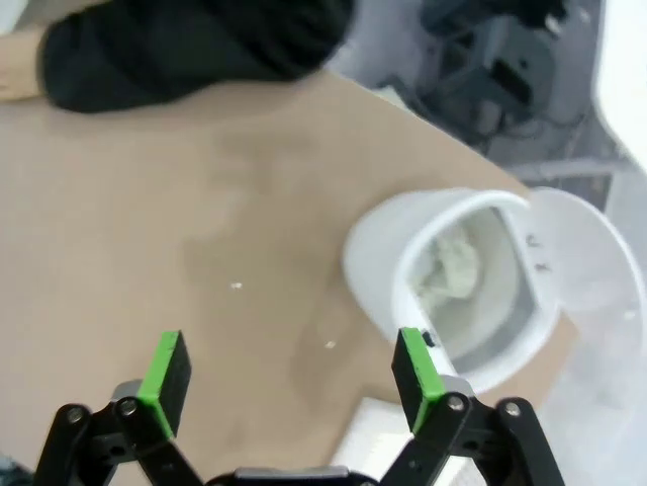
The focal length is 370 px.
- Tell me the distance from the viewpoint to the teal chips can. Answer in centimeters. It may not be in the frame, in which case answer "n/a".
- n/a
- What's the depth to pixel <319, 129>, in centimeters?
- Approximately 32.3 centimeters.
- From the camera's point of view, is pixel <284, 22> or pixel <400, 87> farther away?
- I'd go with pixel <400, 87>.
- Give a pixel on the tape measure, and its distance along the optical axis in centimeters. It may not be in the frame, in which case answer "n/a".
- n/a
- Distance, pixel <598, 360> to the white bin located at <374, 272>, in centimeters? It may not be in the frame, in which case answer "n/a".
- That's roughly 145.0 centimeters.
